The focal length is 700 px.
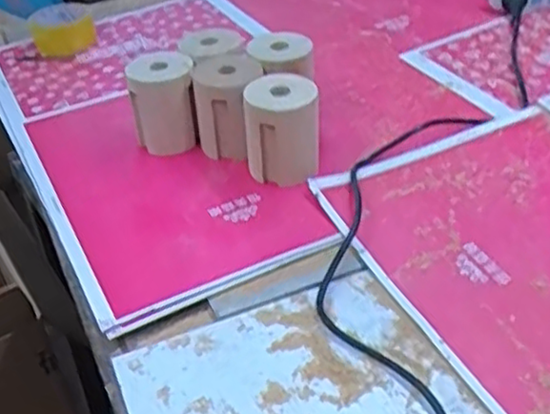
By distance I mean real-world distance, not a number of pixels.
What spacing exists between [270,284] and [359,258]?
9.0 cm

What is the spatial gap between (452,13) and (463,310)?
0.600 m

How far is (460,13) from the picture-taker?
1077 mm

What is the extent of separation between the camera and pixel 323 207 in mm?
741

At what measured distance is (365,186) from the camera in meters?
0.764

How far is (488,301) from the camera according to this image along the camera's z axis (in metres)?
0.646

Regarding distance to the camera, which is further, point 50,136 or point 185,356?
point 50,136

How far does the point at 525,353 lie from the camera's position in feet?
1.947

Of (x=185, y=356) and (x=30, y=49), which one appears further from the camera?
(x=30, y=49)

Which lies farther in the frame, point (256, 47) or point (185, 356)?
point (256, 47)

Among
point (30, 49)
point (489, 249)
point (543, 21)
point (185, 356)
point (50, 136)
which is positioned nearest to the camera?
point (185, 356)

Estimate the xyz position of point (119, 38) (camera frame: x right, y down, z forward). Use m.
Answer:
(-0.254, -0.275, 1.139)

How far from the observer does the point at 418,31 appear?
3.470 ft

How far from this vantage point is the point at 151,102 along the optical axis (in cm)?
80.5

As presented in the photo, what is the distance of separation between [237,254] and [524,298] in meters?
0.271

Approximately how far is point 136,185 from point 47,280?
52.1 centimetres

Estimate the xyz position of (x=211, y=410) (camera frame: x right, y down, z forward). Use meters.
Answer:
(-0.051, 0.162, 0.563)

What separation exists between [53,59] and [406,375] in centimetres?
78.4

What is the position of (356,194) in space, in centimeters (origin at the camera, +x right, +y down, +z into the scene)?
(8.6, -1.4, 75.5)

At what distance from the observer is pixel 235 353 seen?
2.001 ft

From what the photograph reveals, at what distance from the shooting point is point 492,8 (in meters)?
1.062

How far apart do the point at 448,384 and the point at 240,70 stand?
1.355ft

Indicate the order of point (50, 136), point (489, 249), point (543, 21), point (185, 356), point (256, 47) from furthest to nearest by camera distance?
point (543, 21), point (50, 136), point (256, 47), point (489, 249), point (185, 356)
